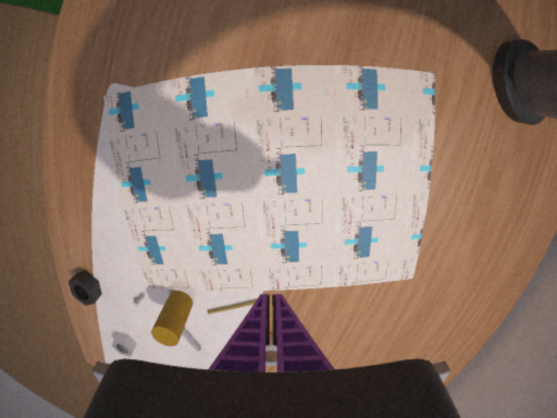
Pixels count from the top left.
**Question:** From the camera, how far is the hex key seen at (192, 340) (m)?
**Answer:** 0.296 m

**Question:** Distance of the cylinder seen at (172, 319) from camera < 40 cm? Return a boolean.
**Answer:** true

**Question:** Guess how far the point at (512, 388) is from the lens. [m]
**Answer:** 0.243 m

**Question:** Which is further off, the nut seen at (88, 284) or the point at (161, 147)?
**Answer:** the nut seen at (88, 284)

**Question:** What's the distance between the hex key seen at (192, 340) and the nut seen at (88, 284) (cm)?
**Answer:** 14.5 cm

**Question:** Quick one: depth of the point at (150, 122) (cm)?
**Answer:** 20.7 cm

